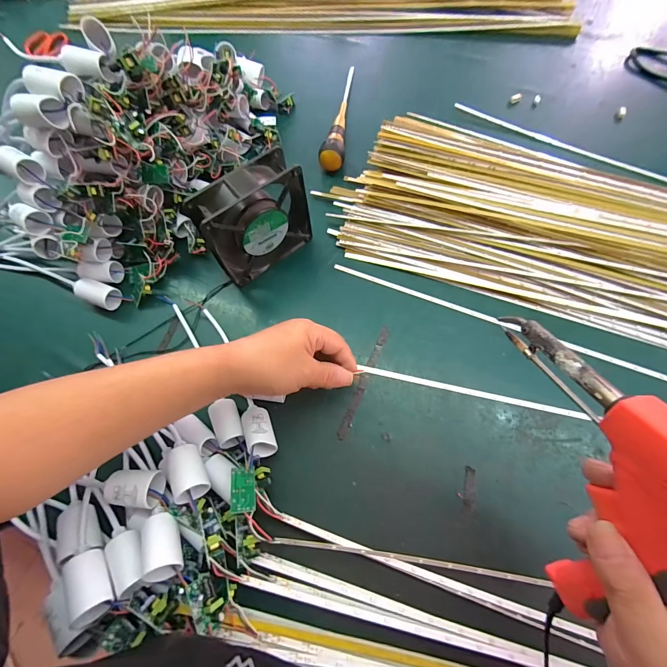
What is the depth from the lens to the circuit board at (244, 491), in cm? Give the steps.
Edges: (242, 467), (242, 514)
Actual size across the line of sight ~ 4.1 cm
Apparent size = 514 - 467 = 47 px
Focal length ~ 330 px
Depth = focal length * actual size / apparent size = 330 * 4.1 / 47 = 28.8 cm
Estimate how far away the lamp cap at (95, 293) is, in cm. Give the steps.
Edges: (73, 285), (121, 303)
Actual size across the line of sight ~ 6.3 cm
Apparent size = sqrt((121 - 73)**2 + (303 - 285)**2) = 51 px
Depth = focal length * actual size / apparent size = 330 * 6.3 / 51 = 40.8 cm
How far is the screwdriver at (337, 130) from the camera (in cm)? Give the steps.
Edges: (348, 70), (336, 173)
Actual size across the line of sight ~ 15.9 cm
Apparent size = sqrt((348 - 336)**2 + (173 - 70)**2) = 104 px
Depth = focal length * actual size / apparent size = 330 * 15.9 / 104 = 50.5 cm
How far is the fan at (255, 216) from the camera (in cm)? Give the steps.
Edges: (202, 239), (302, 170)
Actual size across the line of sight ~ 13.9 cm
Apparent size = sqrt((302 - 202)**2 + (239 - 170)**2) = 121 px
Depth = focal length * actual size / apparent size = 330 * 13.9 / 121 = 37.9 cm
